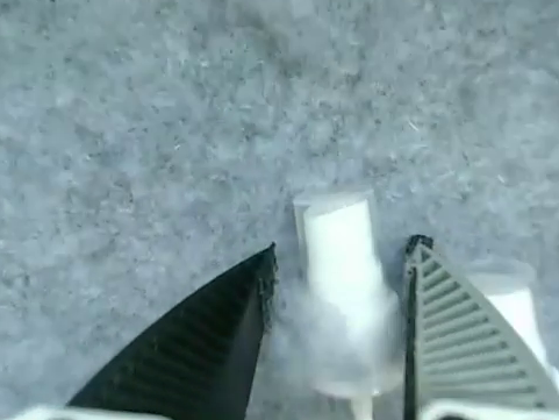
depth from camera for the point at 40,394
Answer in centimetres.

Close to 13.6 centimetres.

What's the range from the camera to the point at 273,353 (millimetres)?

I'd say 124 millimetres.

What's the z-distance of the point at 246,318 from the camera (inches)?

4.3 inches from the camera.

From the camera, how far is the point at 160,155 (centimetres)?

Maybe 11.4 centimetres.

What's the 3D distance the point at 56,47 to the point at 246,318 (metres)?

That's roughly 0.069 metres.

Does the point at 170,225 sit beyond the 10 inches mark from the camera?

no

